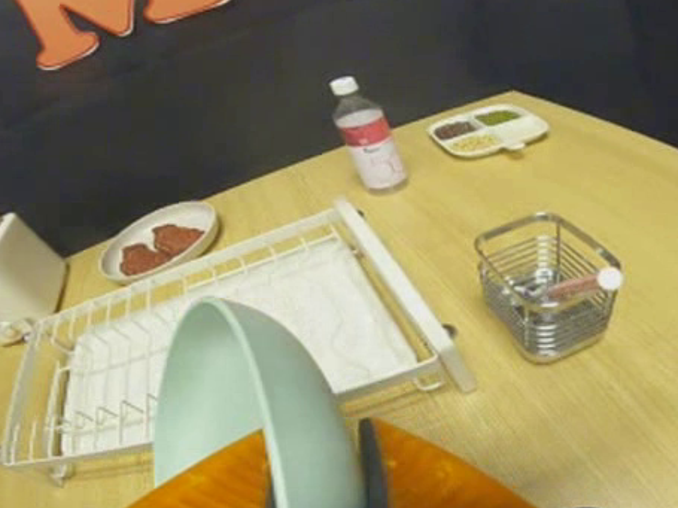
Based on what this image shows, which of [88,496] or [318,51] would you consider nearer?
[88,496]

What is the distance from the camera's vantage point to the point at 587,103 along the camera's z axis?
87.2cm

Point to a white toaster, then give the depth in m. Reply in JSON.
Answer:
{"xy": [0, 276], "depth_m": 0.531}

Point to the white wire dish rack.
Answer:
[90,402]

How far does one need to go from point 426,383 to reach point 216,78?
2.006ft

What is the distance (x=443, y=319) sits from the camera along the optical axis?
43.4 cm

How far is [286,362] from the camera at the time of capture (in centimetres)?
12.6

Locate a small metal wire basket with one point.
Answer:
(546,286)

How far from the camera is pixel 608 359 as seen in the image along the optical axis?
0.341m

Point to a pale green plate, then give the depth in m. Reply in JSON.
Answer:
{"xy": [298, 428], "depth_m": 0.106}

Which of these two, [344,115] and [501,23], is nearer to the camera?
[344,115]

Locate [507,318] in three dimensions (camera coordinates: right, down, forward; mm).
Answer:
(133, 57, 365)

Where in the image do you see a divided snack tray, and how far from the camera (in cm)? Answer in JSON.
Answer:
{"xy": [488, 130], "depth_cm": 65.7}

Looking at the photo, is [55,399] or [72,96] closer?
[55,399]

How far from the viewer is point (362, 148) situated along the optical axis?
574mm

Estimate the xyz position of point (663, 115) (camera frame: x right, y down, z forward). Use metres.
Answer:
(0.718, -0.347, 0.859)

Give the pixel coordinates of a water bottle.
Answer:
(368, 134)

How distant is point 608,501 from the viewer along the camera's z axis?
0.838 ft

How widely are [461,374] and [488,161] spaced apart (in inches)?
14.98

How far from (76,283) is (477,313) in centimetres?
59.6

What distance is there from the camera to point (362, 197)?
63.2cm

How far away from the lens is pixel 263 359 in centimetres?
12.4

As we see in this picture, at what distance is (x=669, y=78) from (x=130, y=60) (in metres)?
1.015
